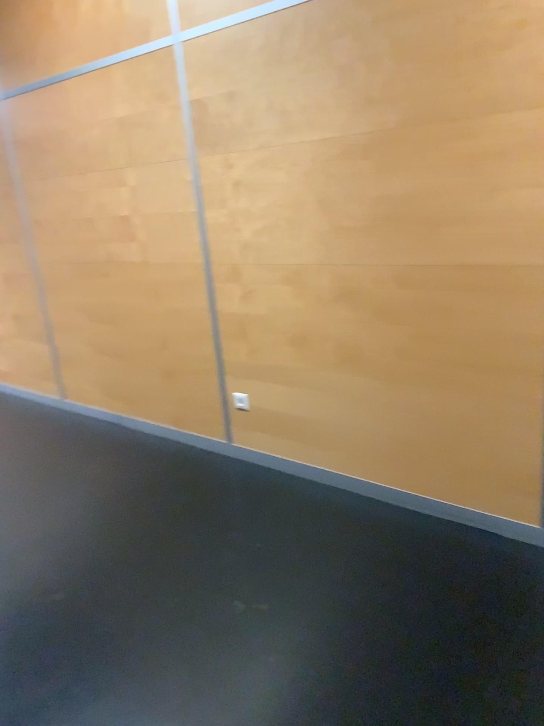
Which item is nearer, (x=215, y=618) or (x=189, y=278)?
(x=215, y=618)

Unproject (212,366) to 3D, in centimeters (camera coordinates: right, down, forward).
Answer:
(-31, 6, 315)

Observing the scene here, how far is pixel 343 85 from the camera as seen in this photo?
226 cm

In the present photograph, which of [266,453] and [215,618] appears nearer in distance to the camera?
[215,618]

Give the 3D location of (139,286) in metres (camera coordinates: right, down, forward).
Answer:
(-0.73, -0.38, 3.34)

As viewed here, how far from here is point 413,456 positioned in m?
2.54

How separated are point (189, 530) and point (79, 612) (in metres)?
0.59

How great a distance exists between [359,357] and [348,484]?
2.08 ft

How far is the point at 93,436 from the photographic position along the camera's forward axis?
3.67 m

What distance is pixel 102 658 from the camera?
1.93m

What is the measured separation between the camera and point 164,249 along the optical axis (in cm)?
312

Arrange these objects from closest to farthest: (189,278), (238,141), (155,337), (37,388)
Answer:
(238,141) → (189,278) → (155,337) → (37,388)

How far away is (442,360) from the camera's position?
2.34 metres

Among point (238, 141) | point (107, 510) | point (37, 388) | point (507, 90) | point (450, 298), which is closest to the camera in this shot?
point (507, 90)

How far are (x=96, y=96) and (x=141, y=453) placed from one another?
1.92 meters

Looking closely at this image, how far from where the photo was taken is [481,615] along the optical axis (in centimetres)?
195

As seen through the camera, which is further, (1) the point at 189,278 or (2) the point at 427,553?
(1) the point at 189,278

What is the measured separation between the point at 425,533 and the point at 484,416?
534 millimetres

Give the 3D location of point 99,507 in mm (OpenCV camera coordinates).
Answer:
(-817, 726, 2857)

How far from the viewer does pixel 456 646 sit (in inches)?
72.2

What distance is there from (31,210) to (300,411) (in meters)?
2.23

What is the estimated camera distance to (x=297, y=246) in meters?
2.60

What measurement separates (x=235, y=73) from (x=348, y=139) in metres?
0.62
